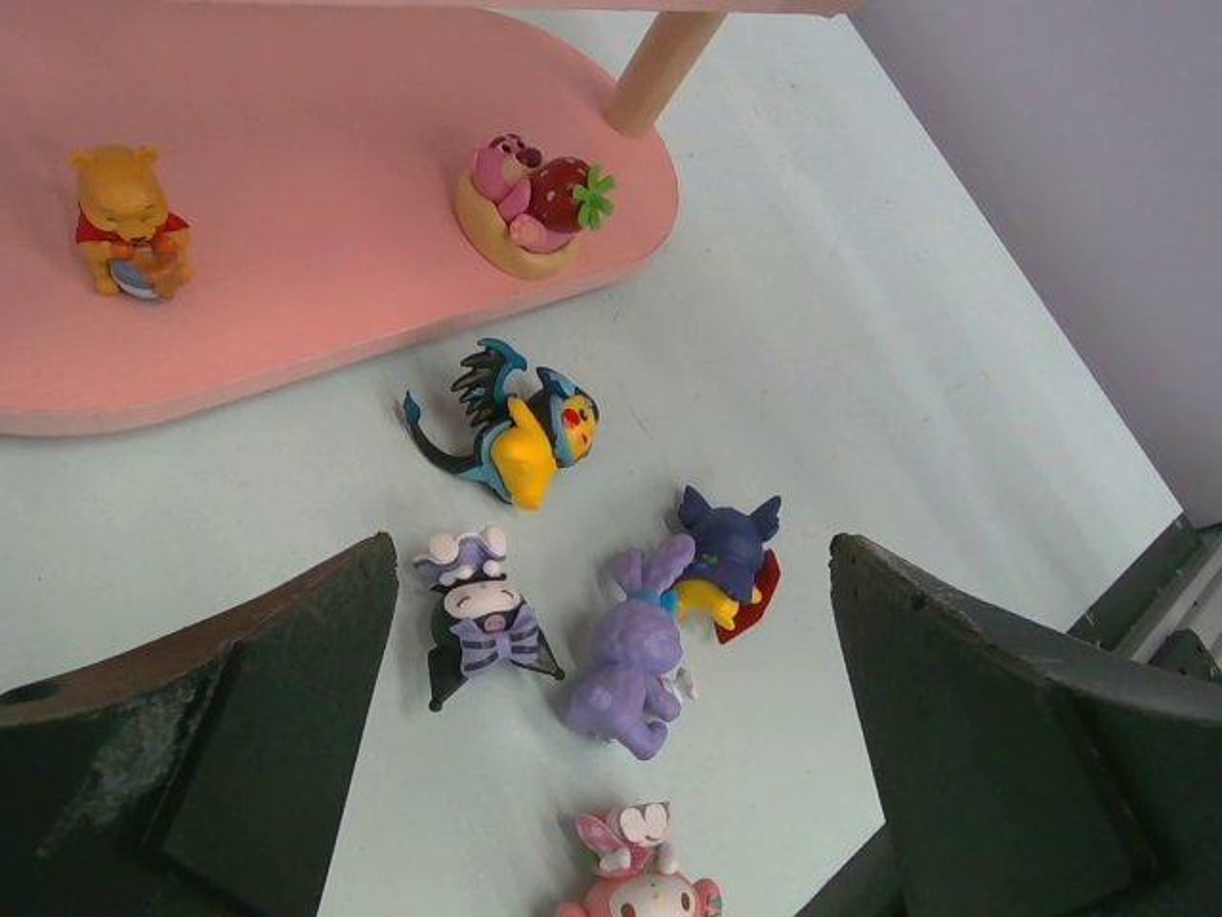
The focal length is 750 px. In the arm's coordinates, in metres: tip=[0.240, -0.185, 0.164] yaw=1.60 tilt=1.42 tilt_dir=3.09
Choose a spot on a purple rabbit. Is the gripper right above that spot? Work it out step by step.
Purple rabbit: at (621, 698)
Going straight down, the gripper lands at: (412, 705)
Error right in the picture ≈ 0.068 m
Error up in the picture ≈ 0.002 m
Picture right, in the arm's axes = (cos(yaw), sin(yaw)) = (cos(1.60), sin(1.60)) = (-0.029, 1.000)
Picture up, in the arm's axes = (-sin(yaw), cos(yaw)) = (-1.000, -0.029)
Move = error right × picture right + error up × picture up = 0.068 × (-0.029, 1.000) + 0.002 × (-1.000, -0.029) = (-0.004, 0.068) m
Goal = tip + move = (0.240, -0.185) + (-0.004, 0.068) = (0.236, -0.117) m
Length of the move = √((-0.004)² + 0.068²) = 0.068 m
Lined up (within 0.02 m)? 0.068 ≥ 0.02, so no
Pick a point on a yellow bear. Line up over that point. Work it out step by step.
Yellow bear: at (128, 224)
Going straight down, the gripper lands at: (412, 705)
Error right in the picture ≈ -0.121 m
Error up in the picture ≈ 0.121 m
Picture right, in the arm's axes = (cos(yaw), sin(yaw)) = (cos(1.60), sin(1.60)) = (-0.029, 1.000)
Picture up, in the arm's axes = (-sin(yaw), cos(yaw)) = (-1.000, -0.029)
Move = error right × picture right + error up × picture up = -0.121 × (-0.029, 1.000) + 0.121 × (-1.000, -0.029) = (-0.117, -0.125) m
Goal = tip + move = (0.240, -0.185) + (-0.117, -0.125) = (0.123, -0.310) m
Length of the move = √((-0.117)² + (-0.125)²) = 0.171 m
Lined up before the move (within 0.02 m)? 0.171 ≥ 0.02, so no
